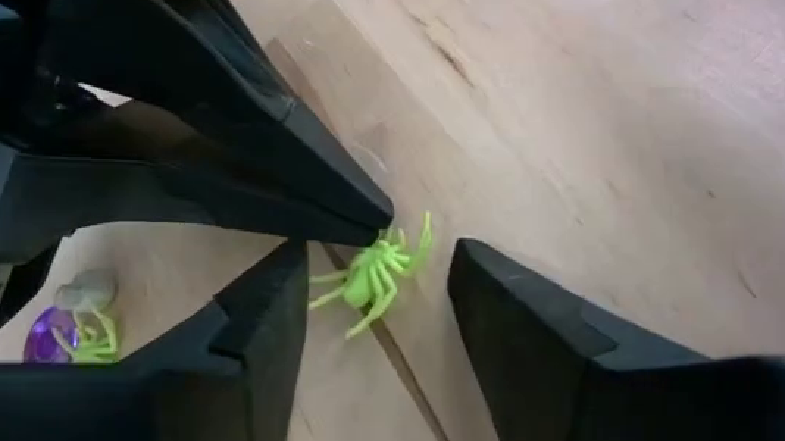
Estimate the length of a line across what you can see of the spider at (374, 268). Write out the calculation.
Physical span ≈ 1.3 cm
Edge pixels: (362, 250), (393, 298)
Span in pixels = √((393 - 362)² + (298 - 250)²) = 57 px
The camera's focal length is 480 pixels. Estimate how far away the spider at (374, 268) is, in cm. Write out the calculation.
Distance = focal length · physical span / span in pixels = 480 · 1.3 / 57 = 10.9 cm
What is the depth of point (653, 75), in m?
0.10
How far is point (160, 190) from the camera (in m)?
0.10
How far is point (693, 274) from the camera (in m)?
0.09
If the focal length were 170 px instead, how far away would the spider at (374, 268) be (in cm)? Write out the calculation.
Distance = focal length · physical span / span in pixels = 170 · 1.3 / 57 = 3.9 cm
